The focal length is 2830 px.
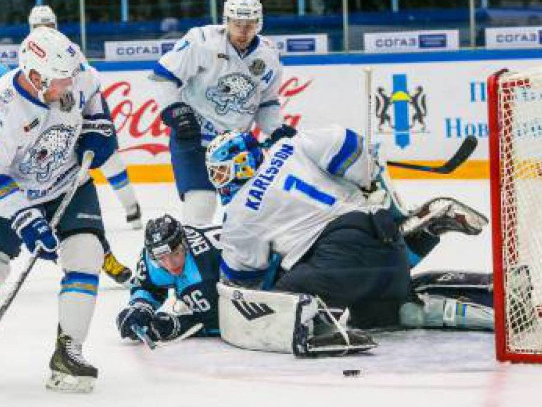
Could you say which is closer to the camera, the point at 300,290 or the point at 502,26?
the point at 300,290

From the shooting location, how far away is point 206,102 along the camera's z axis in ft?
39.2

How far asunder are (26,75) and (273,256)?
143 centimetres

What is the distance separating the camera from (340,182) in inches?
366

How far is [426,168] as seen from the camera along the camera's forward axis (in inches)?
387

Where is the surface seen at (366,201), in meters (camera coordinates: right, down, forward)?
(0.31, 0.00, 9.35)

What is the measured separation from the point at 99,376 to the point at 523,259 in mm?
1371

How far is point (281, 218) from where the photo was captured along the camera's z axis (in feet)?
30.1

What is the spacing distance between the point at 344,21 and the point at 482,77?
5.25 feet

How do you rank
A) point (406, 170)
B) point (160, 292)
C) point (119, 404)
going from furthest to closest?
1. point (406, 170)
2. point (160, 292)
3. point (119, 404)

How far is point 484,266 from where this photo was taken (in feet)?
39.6

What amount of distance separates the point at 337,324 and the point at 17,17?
35.6 feet

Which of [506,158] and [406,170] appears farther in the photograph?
[406,170]

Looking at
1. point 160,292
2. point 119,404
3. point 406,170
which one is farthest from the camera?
point 406,170

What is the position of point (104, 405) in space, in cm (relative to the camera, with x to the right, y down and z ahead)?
(-47, 57, 802)

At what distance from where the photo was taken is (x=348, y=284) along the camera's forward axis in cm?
905

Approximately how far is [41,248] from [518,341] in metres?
1.60

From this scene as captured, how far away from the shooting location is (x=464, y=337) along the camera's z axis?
9299mm

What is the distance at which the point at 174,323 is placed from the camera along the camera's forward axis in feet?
30.7

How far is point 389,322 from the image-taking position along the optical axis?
9452mm

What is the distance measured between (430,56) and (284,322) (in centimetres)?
860

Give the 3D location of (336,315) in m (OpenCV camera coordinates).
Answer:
(0.21, 0.36, 9.04)

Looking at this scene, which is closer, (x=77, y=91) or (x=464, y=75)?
(x=77, y=91)
